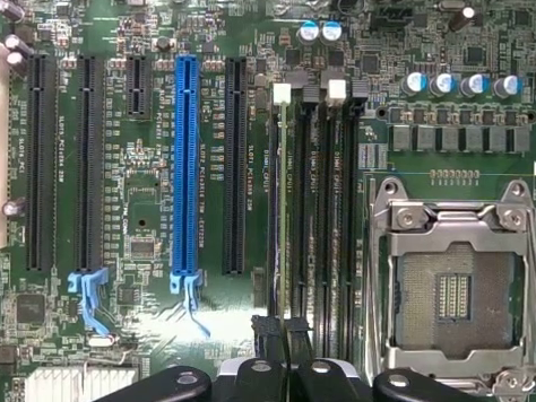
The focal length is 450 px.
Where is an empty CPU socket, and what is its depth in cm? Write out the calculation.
Location: (458, 285)
Edges: (458, 378), (462, 201)
Apparent size = sqrt((462 - 458)^2 + (378 - 201)^2) = 177 px
Physical size ≈ 7.6 cm
Depth = focal length * physical size / apparent size = 450 * 7.6 / 177 = 19.3 cm
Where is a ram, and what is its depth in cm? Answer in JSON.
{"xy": [285, 217], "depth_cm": 18.8}
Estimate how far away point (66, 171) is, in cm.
19.0
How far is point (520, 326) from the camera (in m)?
0.192
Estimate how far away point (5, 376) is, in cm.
19.0
